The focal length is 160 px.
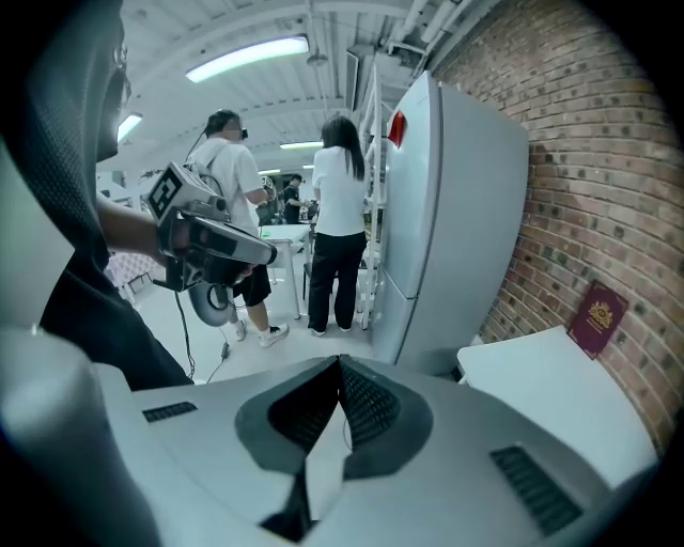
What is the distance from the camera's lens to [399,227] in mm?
676

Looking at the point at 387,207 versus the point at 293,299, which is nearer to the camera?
the point at 387,207

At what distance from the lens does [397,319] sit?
2.321ft

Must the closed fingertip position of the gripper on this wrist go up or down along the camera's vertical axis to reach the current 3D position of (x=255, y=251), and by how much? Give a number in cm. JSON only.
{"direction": "up", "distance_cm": 8.2}

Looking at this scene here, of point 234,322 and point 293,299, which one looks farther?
point 293,299

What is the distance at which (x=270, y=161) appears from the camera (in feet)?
12.304

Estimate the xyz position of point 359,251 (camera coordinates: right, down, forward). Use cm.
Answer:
(12.2, -16.2, 107.0)

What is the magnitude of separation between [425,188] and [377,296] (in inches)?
29.89

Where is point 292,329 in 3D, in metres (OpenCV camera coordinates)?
(-0.425, 0.466, 1.334)

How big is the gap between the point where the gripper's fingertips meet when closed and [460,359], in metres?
0.353

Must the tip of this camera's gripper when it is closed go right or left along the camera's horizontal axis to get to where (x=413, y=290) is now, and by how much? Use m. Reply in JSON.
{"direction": "right", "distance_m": 0.284}

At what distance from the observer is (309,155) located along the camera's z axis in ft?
12.473

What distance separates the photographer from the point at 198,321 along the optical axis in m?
1.282

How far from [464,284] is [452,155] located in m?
0.502

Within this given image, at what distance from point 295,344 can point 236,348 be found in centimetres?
48.0

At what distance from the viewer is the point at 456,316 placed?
67.4cm

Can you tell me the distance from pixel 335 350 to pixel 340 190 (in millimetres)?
1083

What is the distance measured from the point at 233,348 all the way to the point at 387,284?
4.091 feet

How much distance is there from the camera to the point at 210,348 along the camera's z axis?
3.414 feet

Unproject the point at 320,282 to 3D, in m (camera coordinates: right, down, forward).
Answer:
(-0.150, 0.047, 1.129)

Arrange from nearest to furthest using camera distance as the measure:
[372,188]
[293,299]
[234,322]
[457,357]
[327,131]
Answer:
[457,357] → [327,131] → [372,188] → [234,322] → [293,299]

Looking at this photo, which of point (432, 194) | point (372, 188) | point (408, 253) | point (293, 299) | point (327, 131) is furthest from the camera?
point (293, 299)

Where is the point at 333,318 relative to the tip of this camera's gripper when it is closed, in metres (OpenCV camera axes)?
(-0.062, 0.347, 1.368)

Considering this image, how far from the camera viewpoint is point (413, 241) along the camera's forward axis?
0.549 m

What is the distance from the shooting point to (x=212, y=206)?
0.186m

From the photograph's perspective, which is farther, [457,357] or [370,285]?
[370,285]

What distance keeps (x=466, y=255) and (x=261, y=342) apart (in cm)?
138.4
